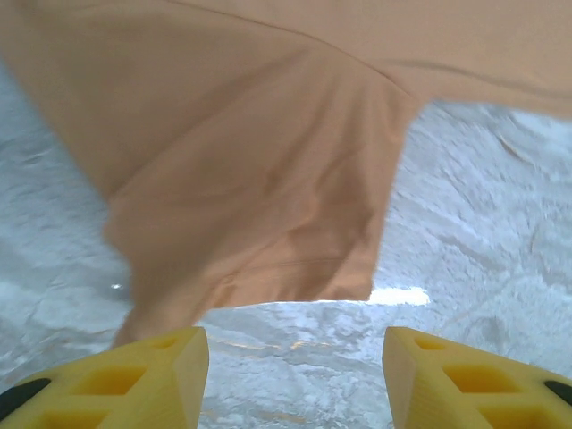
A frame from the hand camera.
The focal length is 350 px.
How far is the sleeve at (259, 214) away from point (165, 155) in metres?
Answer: 0.048 meters
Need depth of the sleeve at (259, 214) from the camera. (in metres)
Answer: 0.163 meters
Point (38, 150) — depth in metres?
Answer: 0.142 meters
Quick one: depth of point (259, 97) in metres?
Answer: 0.154 meters
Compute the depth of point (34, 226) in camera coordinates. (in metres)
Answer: 0.147 meters
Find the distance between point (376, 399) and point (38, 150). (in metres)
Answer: 0.205 meters
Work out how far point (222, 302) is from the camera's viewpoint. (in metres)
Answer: 0.167 meters
